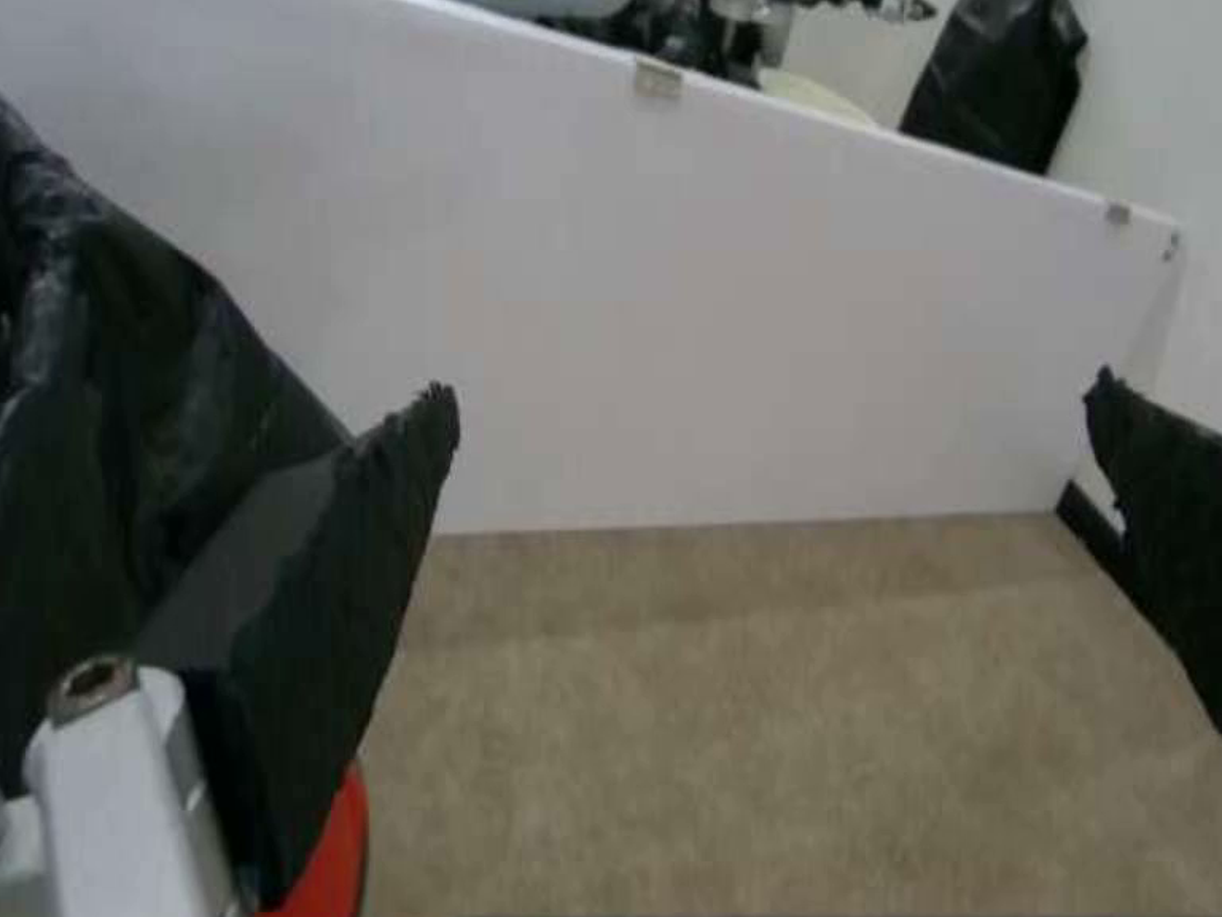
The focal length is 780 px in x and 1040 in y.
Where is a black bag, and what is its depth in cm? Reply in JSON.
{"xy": [996, 91], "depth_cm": 133.3}
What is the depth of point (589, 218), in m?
0.70
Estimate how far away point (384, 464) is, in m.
0.10
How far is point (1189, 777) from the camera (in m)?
0.94
